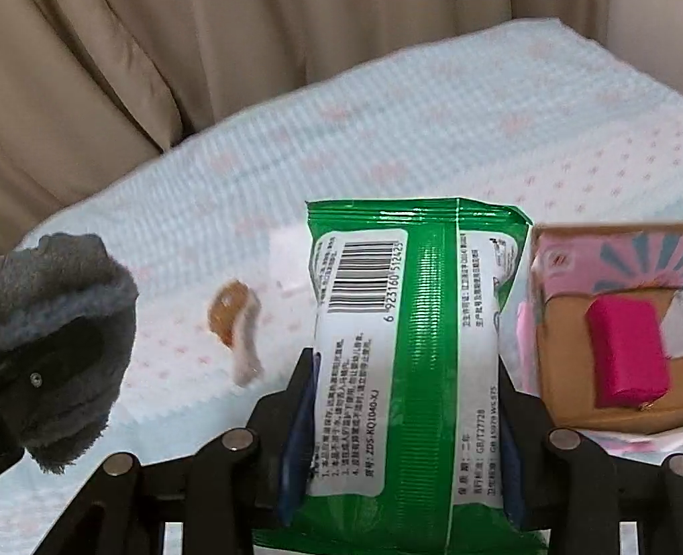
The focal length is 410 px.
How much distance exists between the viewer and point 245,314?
0.467 m

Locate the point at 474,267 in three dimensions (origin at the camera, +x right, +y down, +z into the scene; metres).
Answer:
(0.037, -0.003, 0.113)

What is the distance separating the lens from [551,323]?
0.350 m

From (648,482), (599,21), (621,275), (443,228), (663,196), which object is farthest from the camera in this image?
(599,21)

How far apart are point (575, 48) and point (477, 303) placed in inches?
29.83

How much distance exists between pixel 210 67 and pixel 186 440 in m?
0.637

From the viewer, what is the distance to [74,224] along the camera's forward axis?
0.713m

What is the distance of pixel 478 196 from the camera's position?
0.473m

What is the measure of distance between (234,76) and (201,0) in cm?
17.2

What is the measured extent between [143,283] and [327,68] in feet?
1.825

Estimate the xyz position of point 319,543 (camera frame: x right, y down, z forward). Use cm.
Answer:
(-0.7, 6.0, 8.0)

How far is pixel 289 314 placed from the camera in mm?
454

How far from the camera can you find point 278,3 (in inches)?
26.47

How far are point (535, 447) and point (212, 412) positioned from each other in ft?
1.306

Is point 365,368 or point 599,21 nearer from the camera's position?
point 365,368

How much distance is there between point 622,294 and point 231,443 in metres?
0.393

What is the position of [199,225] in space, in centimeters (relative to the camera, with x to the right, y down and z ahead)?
(-21.2, -7.4, 58.4)

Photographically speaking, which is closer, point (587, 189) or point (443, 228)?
point (443, 228)

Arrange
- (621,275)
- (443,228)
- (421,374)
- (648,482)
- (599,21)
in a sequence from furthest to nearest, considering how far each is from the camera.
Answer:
1. (599,21)
2. (621,275)
3. (443,228)
4. (421,374)
5. (648,482)

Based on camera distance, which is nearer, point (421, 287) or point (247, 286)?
point (421, 287)

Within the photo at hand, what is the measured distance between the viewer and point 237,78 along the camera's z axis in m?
0.723

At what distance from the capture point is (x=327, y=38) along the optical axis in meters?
0.720

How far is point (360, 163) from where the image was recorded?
1.852 feet
